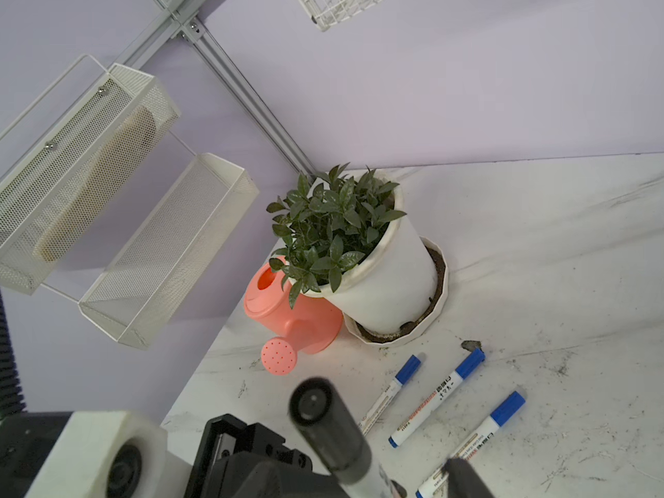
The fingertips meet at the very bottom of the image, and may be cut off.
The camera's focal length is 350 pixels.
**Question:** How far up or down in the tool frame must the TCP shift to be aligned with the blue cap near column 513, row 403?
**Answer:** Go 157 millimetres down.

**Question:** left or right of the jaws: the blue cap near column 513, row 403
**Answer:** For the blue cap near column 513, row 403, it's right.

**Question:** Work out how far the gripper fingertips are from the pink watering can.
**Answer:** 384 millimetres.

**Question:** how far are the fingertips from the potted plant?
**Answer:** Close to 241 millimetres.

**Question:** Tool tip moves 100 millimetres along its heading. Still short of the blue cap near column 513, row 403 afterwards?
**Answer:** Yes

